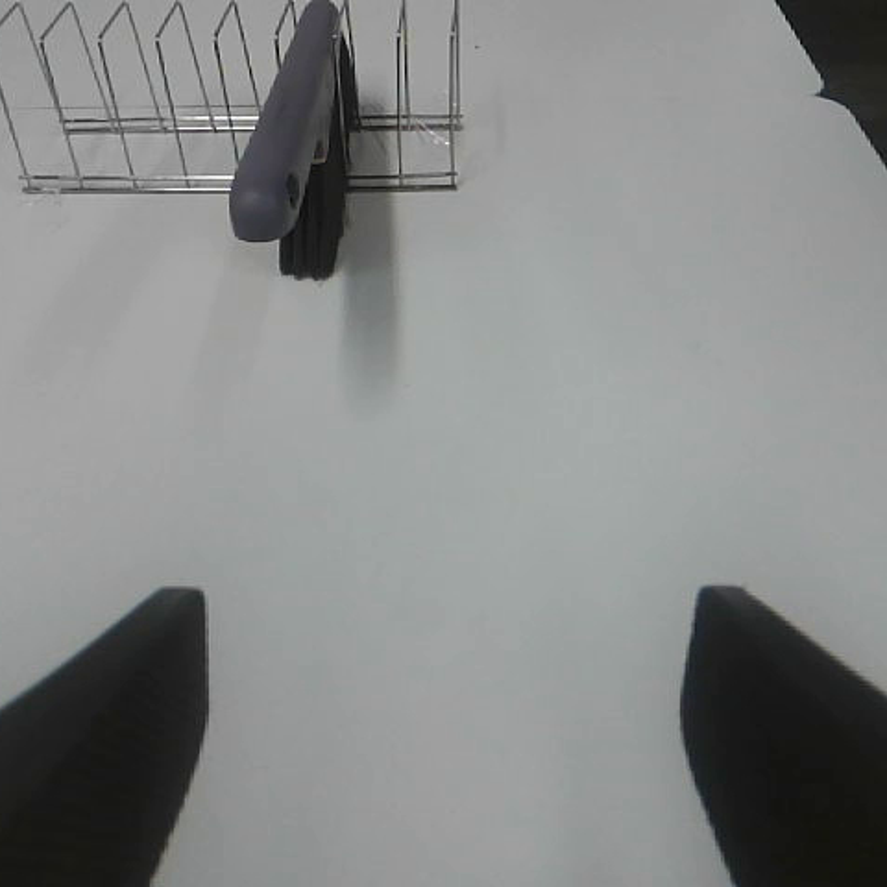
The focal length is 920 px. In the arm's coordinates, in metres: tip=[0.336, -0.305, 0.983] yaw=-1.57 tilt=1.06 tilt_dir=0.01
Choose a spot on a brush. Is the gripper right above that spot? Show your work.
Brush: at (300, 130)
Spot straight below the gripper: below the image
Offset right in the image ≈ -0.067 m
Offset up in the image ≈ 0.343 m
Image right, in the arm's axes = (cos(yaw), sin(yaw)) = (cos(-1.57), sin(-1.57)) = (0.001, -1.000)
Image up, in the arm's axes = (-sin(yaw), cos(yaw)) = (1.000, 0.001)
Move = offset right × image right + offset up × image up = -0.067 × (0.001, -1.000) + 0.343 × (1.000, 0.001) = (0.343, 0.067) m
Goal = tip + move = (0.336, -0.305) + (0.343, 0.067) = (0.679, -0.238) m
Length of the move = √(0.343² + 0.067²) = 0.349 m
Lined up (within 0.02 m)? 0.349 ≥ 0.02, so no
